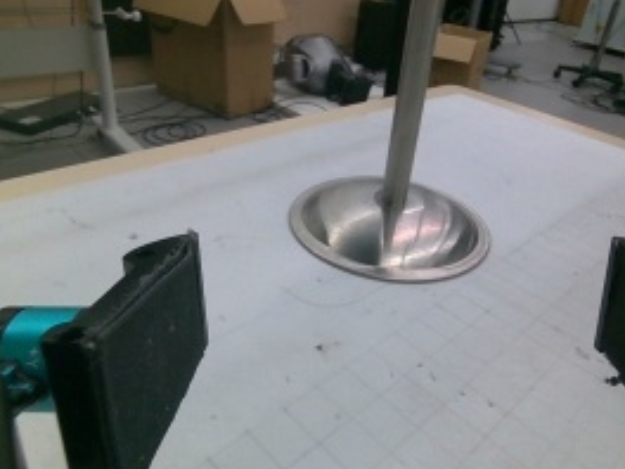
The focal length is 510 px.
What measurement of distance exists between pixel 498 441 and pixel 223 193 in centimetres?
27.4

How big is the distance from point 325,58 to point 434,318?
2446mm

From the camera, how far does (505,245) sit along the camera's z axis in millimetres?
373

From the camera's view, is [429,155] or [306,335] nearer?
[306,335]

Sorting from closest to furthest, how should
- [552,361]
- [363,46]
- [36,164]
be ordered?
[552,361]
[36,164]
[363,46]

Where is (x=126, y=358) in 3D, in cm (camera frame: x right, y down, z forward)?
(-2.5, 1.7, 7.1)

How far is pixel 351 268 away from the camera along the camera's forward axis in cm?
32.5

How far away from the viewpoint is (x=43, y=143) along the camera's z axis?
77.92 inches

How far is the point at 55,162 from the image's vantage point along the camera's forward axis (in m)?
1.847

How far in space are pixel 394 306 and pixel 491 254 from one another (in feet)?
0.344

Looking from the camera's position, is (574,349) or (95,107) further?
(95,107)

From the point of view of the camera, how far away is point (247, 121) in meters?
2.329

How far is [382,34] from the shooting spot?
127.10 inches

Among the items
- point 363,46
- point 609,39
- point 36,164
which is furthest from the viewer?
point 609,39

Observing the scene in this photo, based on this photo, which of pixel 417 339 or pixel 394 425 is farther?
pixel 417 339

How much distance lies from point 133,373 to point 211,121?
232.6cm

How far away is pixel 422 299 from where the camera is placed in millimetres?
307

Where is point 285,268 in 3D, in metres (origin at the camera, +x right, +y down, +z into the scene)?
(-0.016, 0.022, 0.325)

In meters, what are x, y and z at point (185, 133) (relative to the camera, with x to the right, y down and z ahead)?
(-0.520, -0.417, 2.166)

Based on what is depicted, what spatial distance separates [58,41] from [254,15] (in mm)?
752

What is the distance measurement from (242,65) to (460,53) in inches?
44.90

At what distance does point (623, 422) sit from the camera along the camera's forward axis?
0.233 metres

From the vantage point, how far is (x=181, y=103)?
8.199 ft
